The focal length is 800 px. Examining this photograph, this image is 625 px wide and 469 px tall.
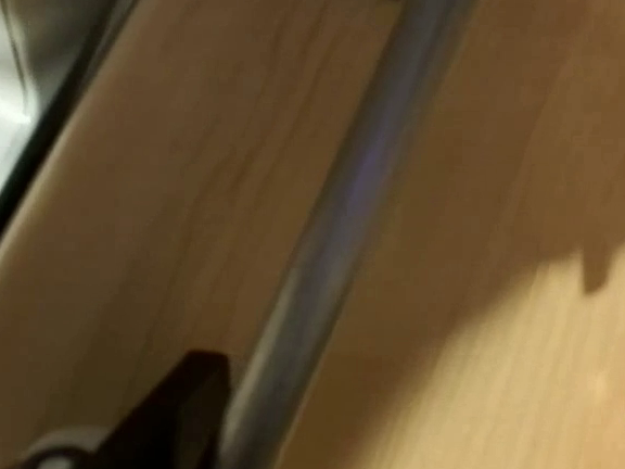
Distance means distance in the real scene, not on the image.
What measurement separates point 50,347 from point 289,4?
0.10 meters

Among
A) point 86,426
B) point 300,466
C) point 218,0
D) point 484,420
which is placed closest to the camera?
point 86,426

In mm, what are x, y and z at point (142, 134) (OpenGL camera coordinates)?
(-40, 23, -186)

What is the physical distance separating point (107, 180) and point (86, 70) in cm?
3.1

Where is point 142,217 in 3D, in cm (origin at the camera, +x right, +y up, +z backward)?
(-4.0, 0.4, -18.4)

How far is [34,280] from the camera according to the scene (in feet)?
0.57

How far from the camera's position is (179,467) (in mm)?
104

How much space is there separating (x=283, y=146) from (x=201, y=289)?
4.1 cm

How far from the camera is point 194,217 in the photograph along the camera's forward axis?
18.8 centimetres

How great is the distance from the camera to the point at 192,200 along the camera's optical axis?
189 millimetres

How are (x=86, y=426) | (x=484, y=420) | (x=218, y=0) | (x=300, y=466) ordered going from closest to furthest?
(x=86, y=426), (x=218, y=0), (x=300, y=466), (x=484, y=420)

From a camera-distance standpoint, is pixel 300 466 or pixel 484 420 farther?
pixel 484 420

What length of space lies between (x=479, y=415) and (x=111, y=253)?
0.417ft

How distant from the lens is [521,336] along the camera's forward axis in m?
0.25

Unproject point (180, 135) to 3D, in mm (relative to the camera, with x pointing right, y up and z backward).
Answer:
(-31, 23, -189)

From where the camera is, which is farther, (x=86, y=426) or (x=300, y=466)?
(x=300, y=466)

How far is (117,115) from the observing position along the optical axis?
18.5cm

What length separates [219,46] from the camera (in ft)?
0.64

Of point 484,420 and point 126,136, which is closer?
point 126,136

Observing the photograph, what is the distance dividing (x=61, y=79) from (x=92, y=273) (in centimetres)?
4.7

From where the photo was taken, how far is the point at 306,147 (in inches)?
7.90

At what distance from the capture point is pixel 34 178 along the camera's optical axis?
0.18m

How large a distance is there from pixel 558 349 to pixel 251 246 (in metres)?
0.12
